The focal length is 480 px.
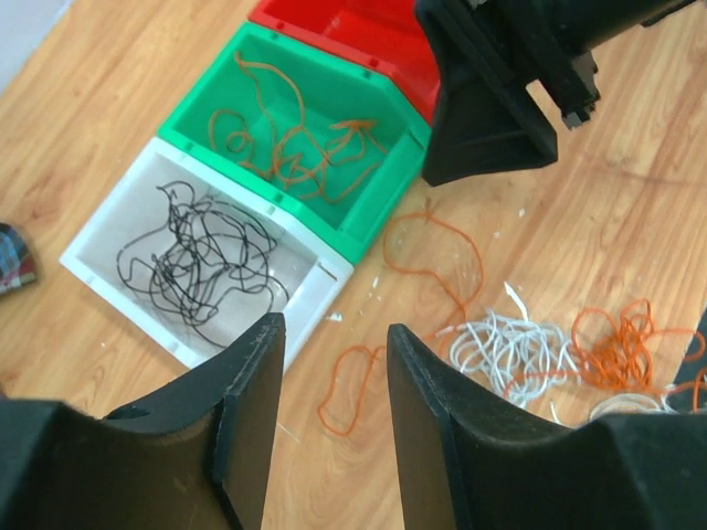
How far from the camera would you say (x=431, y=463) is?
7.5 centimetres

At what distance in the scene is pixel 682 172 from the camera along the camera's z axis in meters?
0.365

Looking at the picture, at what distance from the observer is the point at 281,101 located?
1.473 ft

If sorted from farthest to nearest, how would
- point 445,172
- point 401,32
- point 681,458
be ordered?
point 401,32 > point 445,172 > point 681,458

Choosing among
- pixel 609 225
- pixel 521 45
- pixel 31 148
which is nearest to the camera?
pixel 521 45

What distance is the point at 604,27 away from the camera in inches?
7.73

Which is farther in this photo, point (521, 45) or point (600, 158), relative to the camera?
point (600, 158)

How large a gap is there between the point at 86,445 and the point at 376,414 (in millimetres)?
326

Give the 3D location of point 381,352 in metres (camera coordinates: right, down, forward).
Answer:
(0.021, 0.067, 0.362)

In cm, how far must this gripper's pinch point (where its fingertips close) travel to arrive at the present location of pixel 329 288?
20.1

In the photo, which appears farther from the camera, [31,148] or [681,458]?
[31,148]

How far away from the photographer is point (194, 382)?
0.298 ft

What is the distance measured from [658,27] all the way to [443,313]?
0.997ft

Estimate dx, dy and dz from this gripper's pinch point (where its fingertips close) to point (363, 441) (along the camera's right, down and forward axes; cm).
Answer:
(1.3, 10.8, 19.6)

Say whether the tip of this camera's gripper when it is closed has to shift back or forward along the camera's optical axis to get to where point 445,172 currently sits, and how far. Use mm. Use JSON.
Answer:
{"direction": "forward", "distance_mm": 128}

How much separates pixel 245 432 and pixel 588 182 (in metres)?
0.363

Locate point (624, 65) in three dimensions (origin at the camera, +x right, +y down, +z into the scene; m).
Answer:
(0.224, -0.165, 0.400)

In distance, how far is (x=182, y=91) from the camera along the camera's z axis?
0.478 meters

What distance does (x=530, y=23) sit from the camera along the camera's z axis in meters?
0.193

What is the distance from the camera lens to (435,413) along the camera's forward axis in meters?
0.078

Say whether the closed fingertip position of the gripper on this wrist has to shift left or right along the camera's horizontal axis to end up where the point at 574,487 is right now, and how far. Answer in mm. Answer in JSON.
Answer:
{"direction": "right", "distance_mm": 24}

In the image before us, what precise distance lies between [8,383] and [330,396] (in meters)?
0.296

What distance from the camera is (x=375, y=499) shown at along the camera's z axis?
33.1 cm

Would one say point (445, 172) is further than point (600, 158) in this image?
No

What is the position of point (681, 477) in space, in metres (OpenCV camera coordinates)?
(0.022, 0.014, 0.033)

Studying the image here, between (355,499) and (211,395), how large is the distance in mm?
288

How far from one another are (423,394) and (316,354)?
11.38 inches
